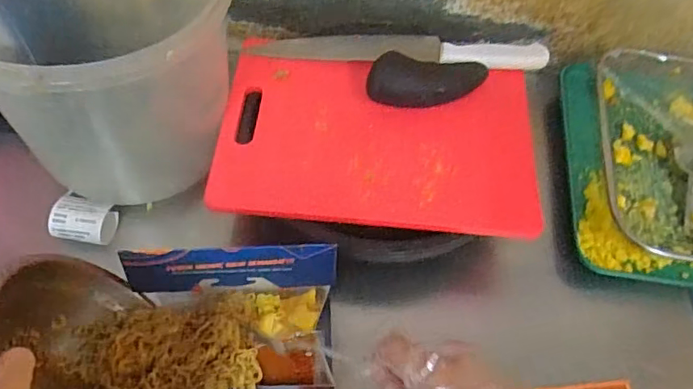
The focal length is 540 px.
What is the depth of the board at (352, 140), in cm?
59.1
